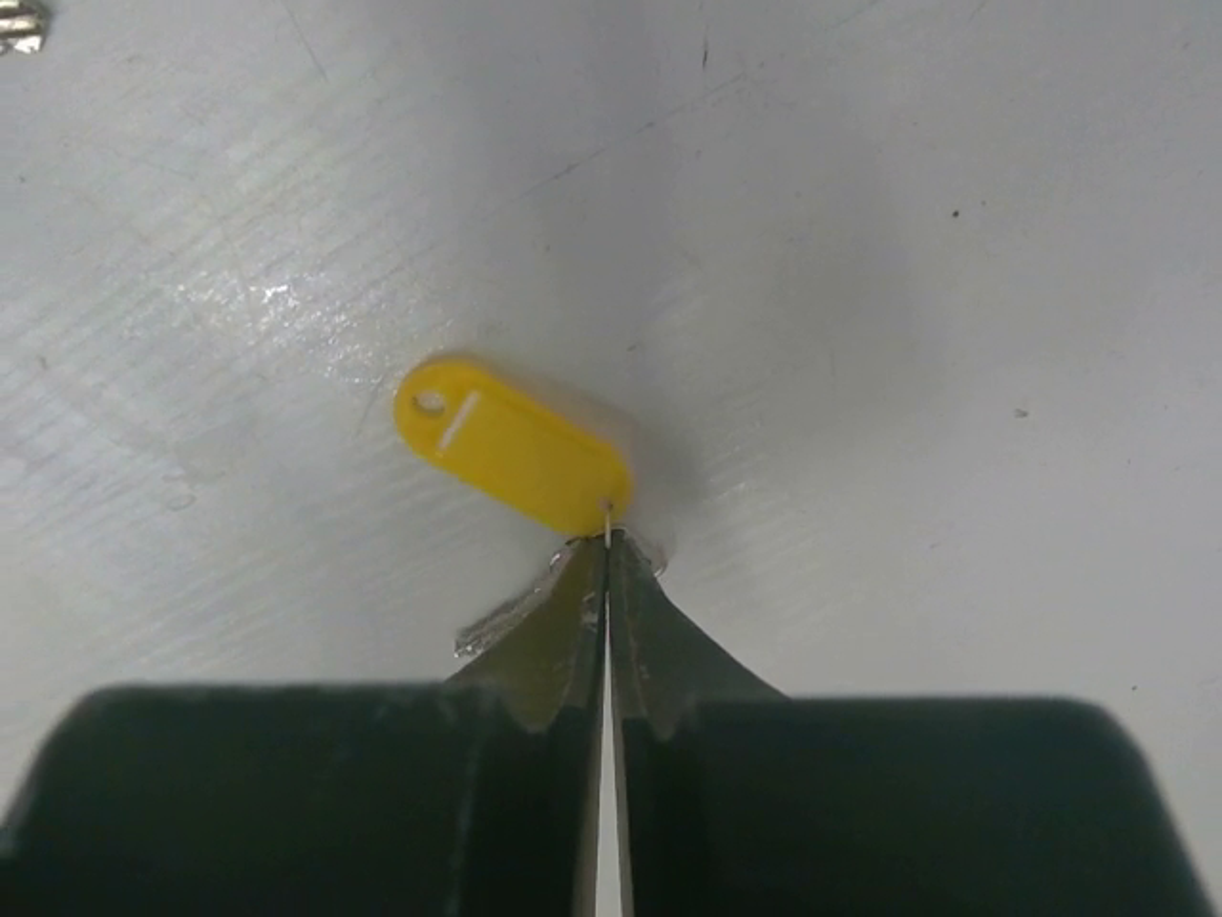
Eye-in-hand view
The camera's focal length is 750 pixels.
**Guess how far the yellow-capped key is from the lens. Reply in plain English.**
The depth is 13.8 centimetres.

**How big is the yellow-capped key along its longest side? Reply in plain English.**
It's about 5.1 centimetres long.

